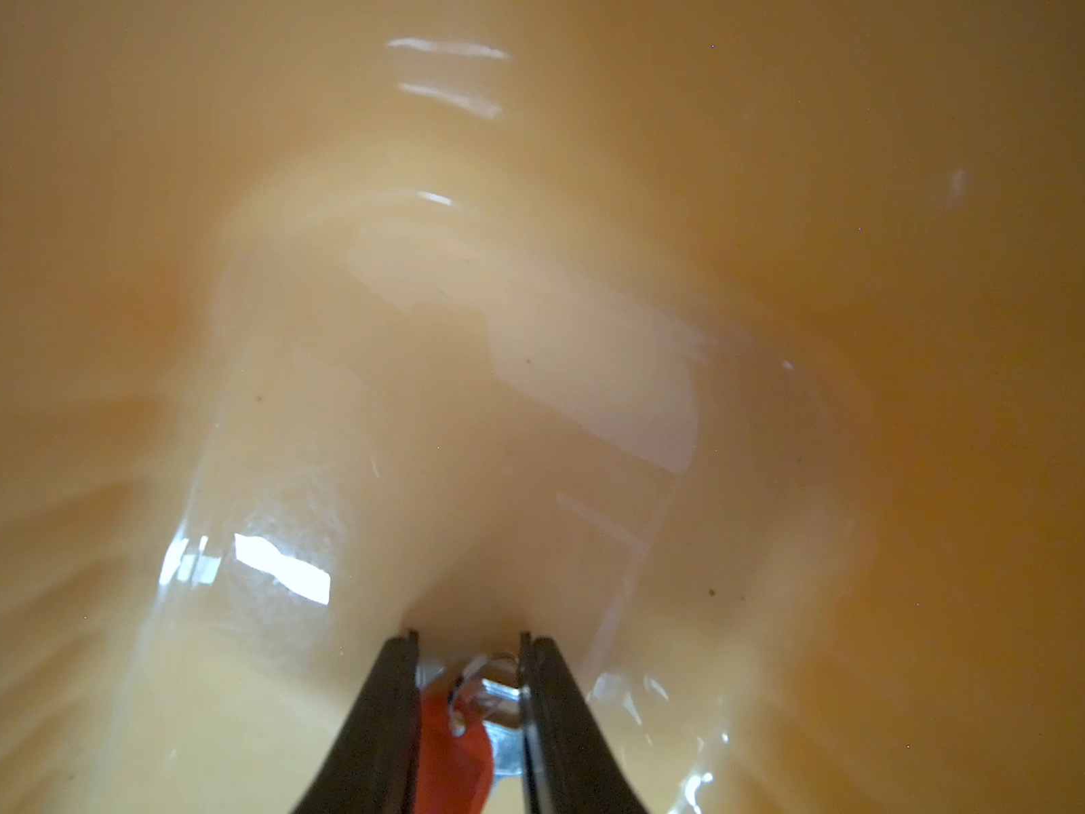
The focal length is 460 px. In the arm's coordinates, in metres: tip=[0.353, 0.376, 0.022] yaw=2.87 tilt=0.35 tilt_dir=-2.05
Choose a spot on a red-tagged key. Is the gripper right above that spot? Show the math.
Red-tagged key: at (457, 747)
Where the gripper would land: (480, 647)
Offset right in the picture ≈ -0.005 m
Offset up in the picture ≈ -0.015 m
Picture right, in the arm's axes = (cos(yaw), sin(yaw)) = (cos(2.87), sin(2.87)) = (-0.963, 0.268)
Picture up, in the arm's axes = (-sin(yaw), cos(yaw)) = (-0.268, -0.963)
Move = offset right × picture right + offset up × picture up = -0.005 × (-0.963, 0.268) + (-0.015) × (-0.268, -0.963) = (0.009, 0.013) m
Goal = tip + move = (0.353, 0.376) + (0.009, 0.013) = (0.362, 0.389) m
Length of the move = √(0.009² + 0.013²) = 0.016 m
Lined up (within 0.02 m)? 0.016 < 0.02, so yes
